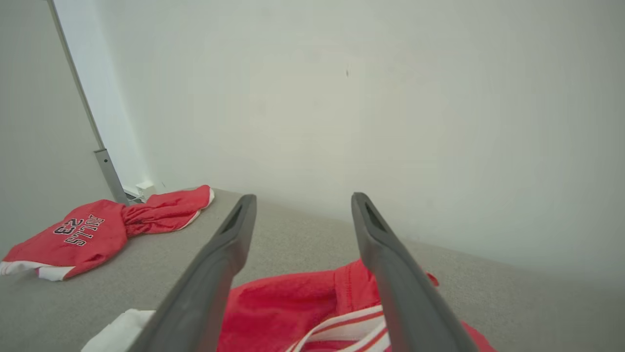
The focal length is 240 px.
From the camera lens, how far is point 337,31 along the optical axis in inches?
17.76

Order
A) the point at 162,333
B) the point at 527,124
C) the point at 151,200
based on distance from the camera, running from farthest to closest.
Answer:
the point at 151,200 → the point at 527,124 → the point at 162,333

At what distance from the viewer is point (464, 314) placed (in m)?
0.231

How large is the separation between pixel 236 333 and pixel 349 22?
514mm

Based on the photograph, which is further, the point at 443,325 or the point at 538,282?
the point at 538,282

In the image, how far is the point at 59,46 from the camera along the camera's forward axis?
2.556ft

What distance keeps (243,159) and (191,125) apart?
239 mm

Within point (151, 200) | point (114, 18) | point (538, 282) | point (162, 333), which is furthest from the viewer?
point (114, 18)

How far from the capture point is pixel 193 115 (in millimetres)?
750

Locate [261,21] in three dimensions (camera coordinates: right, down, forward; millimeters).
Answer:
(-115, -384, 522)

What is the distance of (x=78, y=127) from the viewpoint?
0.873 m

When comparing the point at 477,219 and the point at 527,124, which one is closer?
the point at 527,124

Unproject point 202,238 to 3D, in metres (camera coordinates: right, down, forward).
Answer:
(-0.178, 0.069, 0.381)

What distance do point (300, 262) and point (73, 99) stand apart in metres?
1.113

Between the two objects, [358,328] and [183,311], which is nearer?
[183,311]

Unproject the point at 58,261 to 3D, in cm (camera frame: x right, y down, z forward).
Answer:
(-37.1, 9.7, 33.1)

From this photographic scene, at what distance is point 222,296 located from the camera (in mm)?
75

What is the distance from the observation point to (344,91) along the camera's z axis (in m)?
0.486

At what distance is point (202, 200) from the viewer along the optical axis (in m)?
0.490

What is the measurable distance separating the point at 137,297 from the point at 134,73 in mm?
894

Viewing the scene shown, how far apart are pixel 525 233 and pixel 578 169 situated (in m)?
0.129

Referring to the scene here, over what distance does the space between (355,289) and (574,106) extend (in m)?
0.410

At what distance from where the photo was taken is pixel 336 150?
0.543 metres
